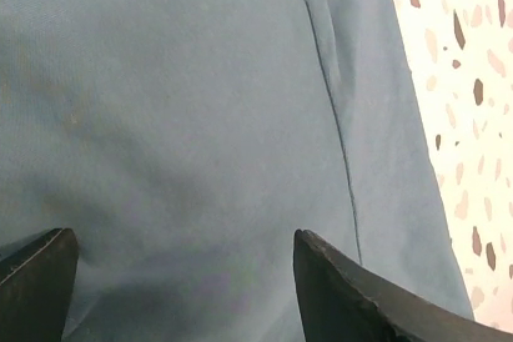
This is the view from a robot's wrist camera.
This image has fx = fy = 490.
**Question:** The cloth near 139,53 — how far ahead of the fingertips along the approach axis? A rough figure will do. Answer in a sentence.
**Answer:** Moving straight along its axis, the tool tip reaches the level of the cloth near 139,53 after 2 in.

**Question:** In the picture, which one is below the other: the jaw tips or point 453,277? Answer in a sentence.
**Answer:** Point 453,277 appears below the jaw tips in the picture.

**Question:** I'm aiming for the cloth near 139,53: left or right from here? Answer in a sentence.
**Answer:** Relative to my fingers, the cloth near 139,53 is on my left.

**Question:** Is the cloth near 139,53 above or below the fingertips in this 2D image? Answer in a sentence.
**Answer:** In the 2D image, the cloth near 139,53 is above the fingertips.

